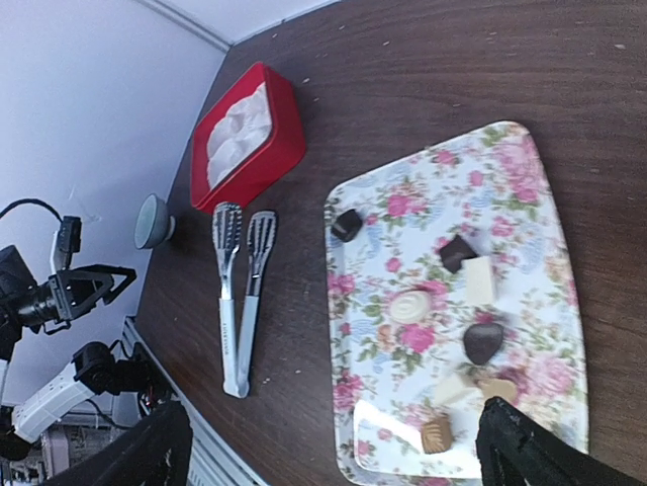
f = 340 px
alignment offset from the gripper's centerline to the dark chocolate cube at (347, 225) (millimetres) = 16 right, then 32 down
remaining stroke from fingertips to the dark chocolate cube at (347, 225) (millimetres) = 247
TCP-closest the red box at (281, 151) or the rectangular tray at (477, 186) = rectangular tray
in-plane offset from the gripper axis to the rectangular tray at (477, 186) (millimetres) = 125 right, then 20 up
